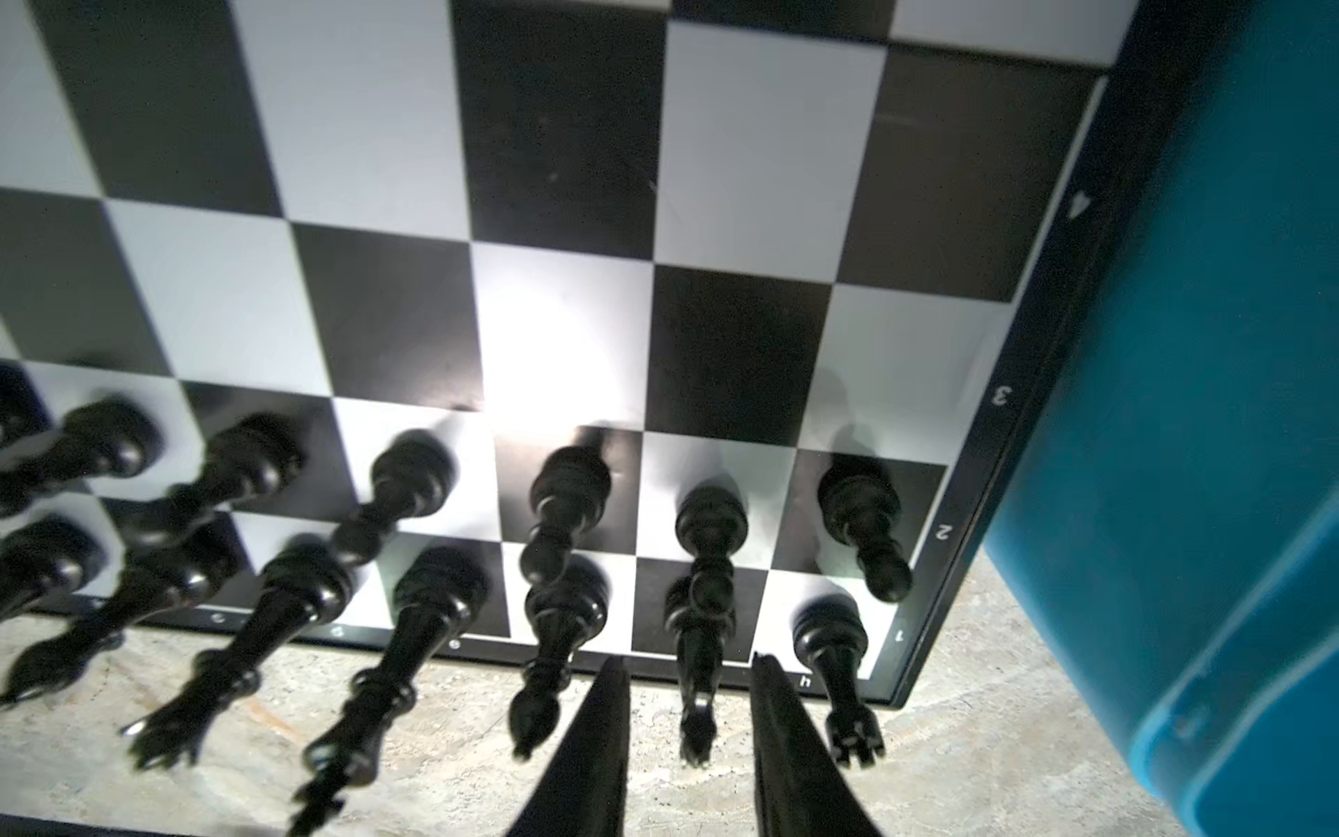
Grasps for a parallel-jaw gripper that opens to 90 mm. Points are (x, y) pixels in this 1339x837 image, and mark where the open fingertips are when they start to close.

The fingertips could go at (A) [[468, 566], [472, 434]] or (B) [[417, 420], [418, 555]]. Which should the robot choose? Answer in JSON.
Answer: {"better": "B", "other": "slips"}

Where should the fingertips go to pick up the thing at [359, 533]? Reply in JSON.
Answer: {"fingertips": [[341, 485], [467, 496]]}

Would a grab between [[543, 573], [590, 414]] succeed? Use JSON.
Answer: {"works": true}

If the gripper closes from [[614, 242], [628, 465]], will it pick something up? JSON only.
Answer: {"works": false, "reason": "misses"}

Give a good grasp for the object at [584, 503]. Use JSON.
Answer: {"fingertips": [[566, 578], [568, 414]]}

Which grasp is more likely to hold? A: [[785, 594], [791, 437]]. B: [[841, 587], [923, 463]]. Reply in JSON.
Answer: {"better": "B", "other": "slips"}

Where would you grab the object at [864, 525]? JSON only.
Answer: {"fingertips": [[787, 524], [948, 500]]}

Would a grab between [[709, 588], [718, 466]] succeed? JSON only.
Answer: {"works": true}

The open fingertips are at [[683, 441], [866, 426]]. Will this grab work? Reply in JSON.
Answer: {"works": false, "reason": "misses"}

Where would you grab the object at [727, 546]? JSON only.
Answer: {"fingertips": [[628, 538], [789, 528]]}

